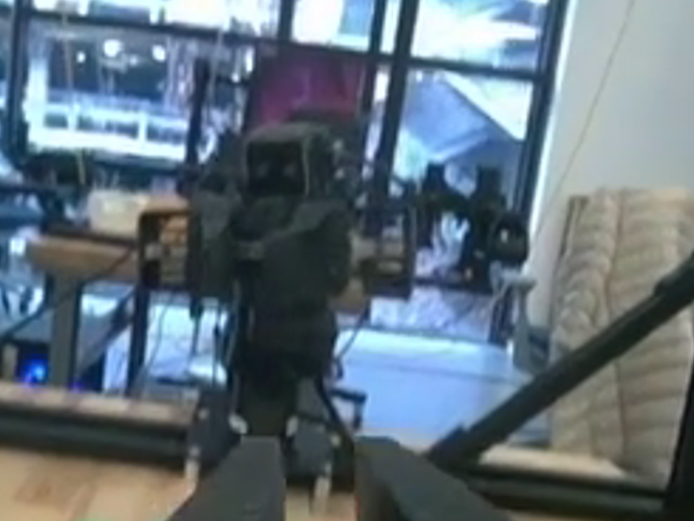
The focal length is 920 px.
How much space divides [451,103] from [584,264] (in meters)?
1.610

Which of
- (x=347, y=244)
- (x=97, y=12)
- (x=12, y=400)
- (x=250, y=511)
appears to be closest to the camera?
(x=250, y=511)

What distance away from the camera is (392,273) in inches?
23.59

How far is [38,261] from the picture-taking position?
2007 millimetres

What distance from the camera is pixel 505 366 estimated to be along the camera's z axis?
160.39 inches

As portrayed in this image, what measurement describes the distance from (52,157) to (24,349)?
2042 millimetres

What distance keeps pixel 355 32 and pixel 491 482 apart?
3.897m

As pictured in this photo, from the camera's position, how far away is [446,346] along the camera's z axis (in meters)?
4.163

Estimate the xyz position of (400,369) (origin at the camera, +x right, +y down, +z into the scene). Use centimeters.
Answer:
(22.3, 47.5, 400.0)

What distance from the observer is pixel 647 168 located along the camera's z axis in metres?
4.427

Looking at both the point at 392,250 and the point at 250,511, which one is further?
the point at 392,250

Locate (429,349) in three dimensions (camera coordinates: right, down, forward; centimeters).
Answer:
(35.7, 40.5, 417.3)

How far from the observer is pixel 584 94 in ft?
14.419

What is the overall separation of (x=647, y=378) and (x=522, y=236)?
1.281 meters

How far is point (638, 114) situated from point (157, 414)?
3925mm

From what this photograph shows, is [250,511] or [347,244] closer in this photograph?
[250,511]

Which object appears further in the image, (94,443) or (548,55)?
(548,55)

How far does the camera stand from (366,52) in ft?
14.267

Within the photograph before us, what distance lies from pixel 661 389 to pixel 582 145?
1.674 metres

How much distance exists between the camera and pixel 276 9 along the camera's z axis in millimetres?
4441

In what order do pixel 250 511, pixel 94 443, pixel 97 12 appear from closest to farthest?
pixel 250 511
pixel 94 443
pixel 97 12

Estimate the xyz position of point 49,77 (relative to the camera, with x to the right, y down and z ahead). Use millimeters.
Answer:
(-1477, -904, 4469)

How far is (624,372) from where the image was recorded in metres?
3.125
